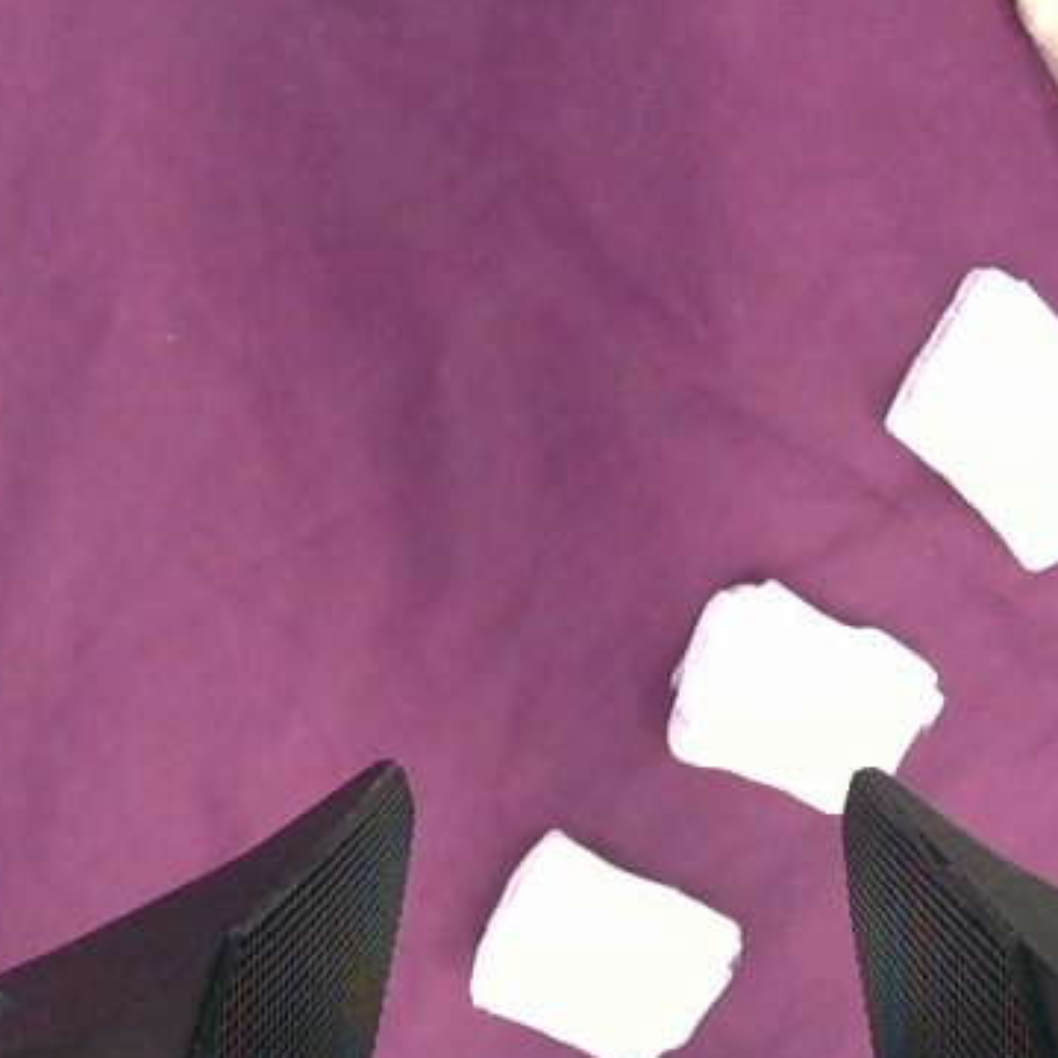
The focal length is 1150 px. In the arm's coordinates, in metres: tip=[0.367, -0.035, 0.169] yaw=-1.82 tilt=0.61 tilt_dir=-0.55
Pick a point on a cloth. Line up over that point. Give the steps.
Cloth: at (119, 362)
Where the gripper would land: (506, 543)
Gap right in the picture ~ -0.088 m
Gap up in the picture ~ 0.047 m
Picture right, in the arm's axes = (cos(yaw), sin(yaw)) = (cos(-1.82), sin(-1.82)) = (-0.247, -0.969)
Picture up, in the arm's axes = (-sin(yaw), cos(yaw)) = (0.969, -0.247)
Move = gap right * picture right + gap up * picture up = -0.088 * (-0.247, -0.969) + 0.047 * (0.969, -0.247) = (0.067, 0.074) m
Target = tip + move = (0.367, -0.035) + (0.067, 0.074) = (0.434, 0.039) m
Length of the move = sqrt(0.067**2 + 0.074**2) = 0.100 m
Lined up before moving (within 0.02 m)? 0.100 >= 0.02, so no
